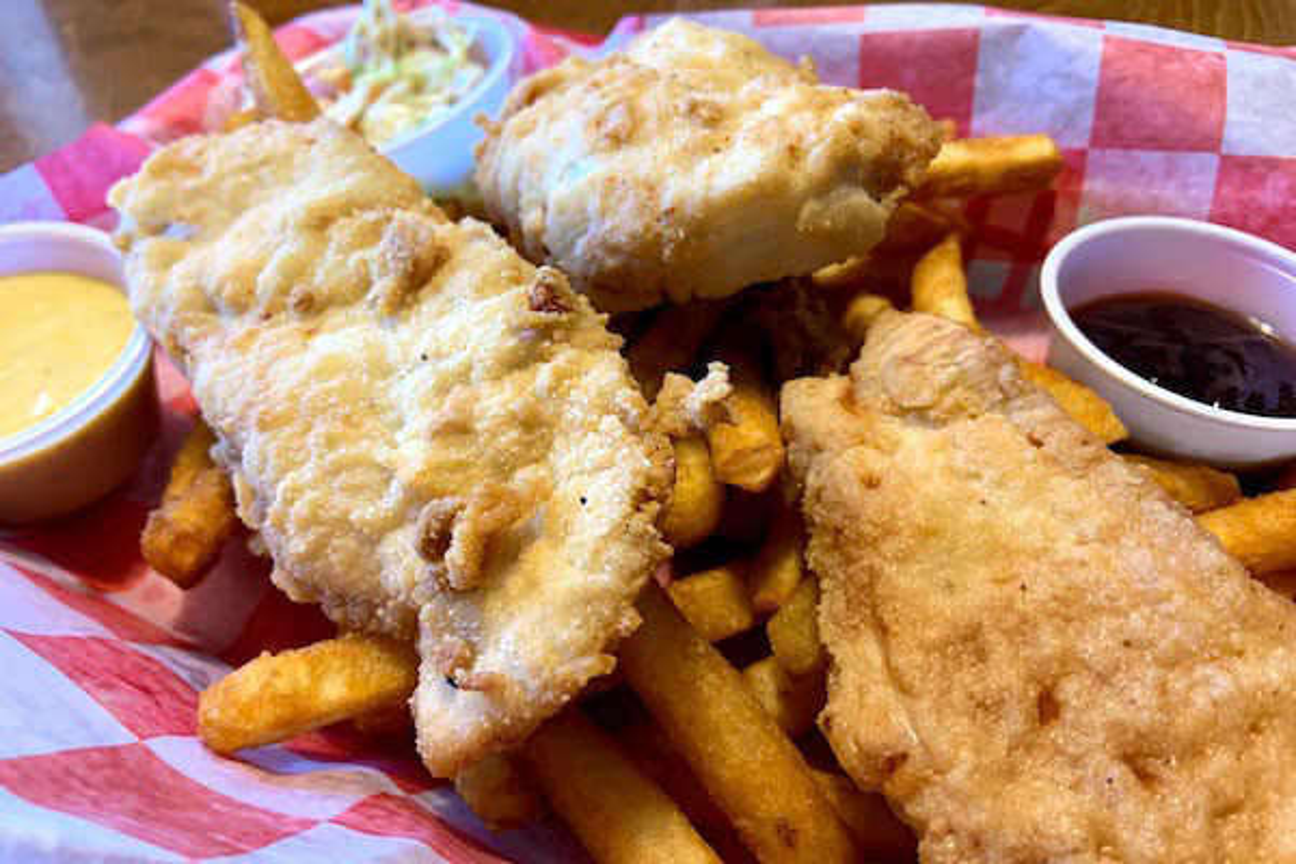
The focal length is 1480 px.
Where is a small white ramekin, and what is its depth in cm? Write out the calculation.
Position in the image: (456, 124)
Edges: (424, 191), (497, 22)
Span in the image = √((497 - 424)² + (191 - 22)²) = 184 px
Real span ≈ 5.0 cm
Depth = focal length · real span / span in the image = 1480 · 5.0 / 184 = 40.2 cm
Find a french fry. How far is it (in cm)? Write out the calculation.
Position in the image: (305, 690)
Edges: (199, 722), (417, 657)
Span in the image = √((417 - 199)² + (722 - 657)²) = 227 px
Real span ≈ 3.9 cm
Depth = focal length · real span / span in the image = 1480 · 3.9 / 227 = 25.4 cm
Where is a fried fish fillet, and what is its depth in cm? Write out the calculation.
Position in the image: (402, 420)
Edges: (195, 141), (597, 672)
Span in the image = √((597 - 195)² + (672 - 141)²) = 666 px
Real span ≈ 11.4 cm
Depth = focal length · real span / span in the image = 1480 · 11.4 / 666 = 25.3 cm
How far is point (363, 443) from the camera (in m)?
0.254
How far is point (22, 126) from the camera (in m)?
0.490
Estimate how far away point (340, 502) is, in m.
0.250
